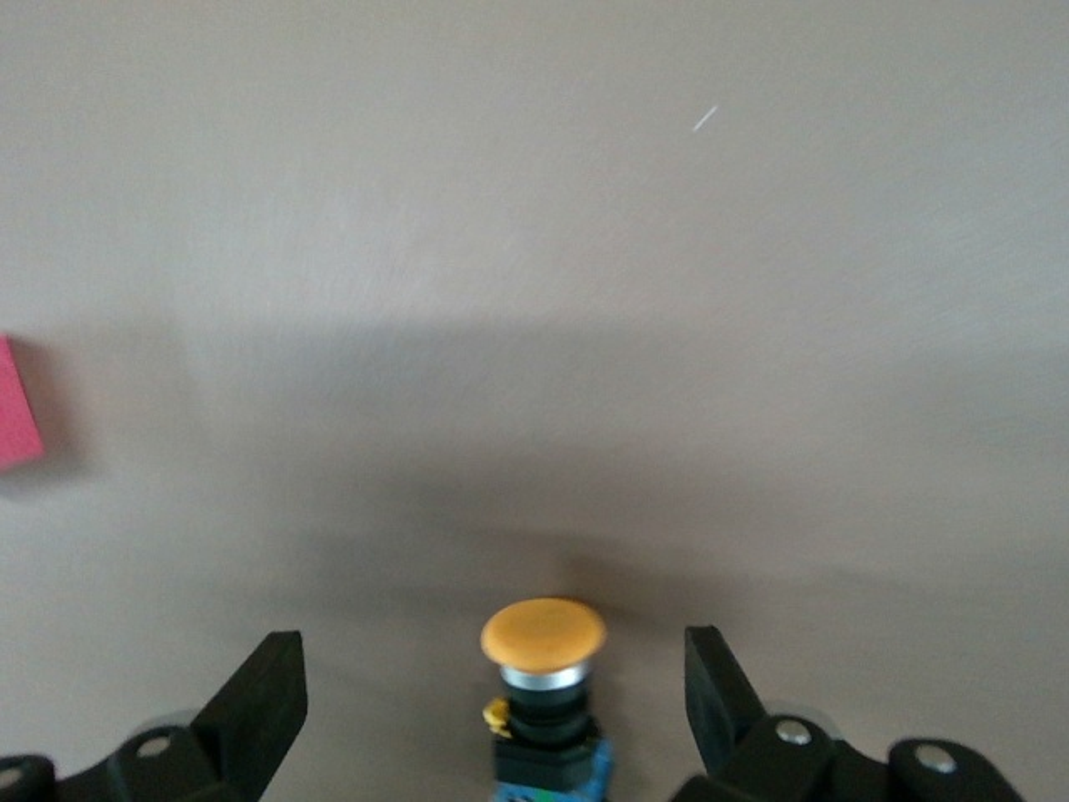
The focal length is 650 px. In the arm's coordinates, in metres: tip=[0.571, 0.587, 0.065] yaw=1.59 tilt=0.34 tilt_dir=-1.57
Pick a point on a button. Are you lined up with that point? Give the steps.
Button: at (545, 687)
Spot straight below the gripper: (566, 556)
Gap right in the picture ≈ 0.003 m
Gap up in the picture ≈ -0.029 m
Picture right, in the arm's axes = (cos(yaw), sin(yaw)) = (cos(1.59), sin(1.59)) = (-0.019, 1.000)
Picture up, in the arm's axes = (-sin(yaw), cos(yaw)) = (-1.000, -0.019)
Move = gap right × picture right + gap up × picture up = 0.003 × (-0.019, 1.000) + (-0.029) × (-1.000, -0.019) = (0.029, 0.004) m
New position = tip + move = (0.571, 0.587) + (0.029, 0.004) = (0.600, 0.591) m
Distance to move = √(0.029² + 0.004²) = 0.029 m
Lined up (within 0.02 m)? 0.029 ≥ 0.02, so no
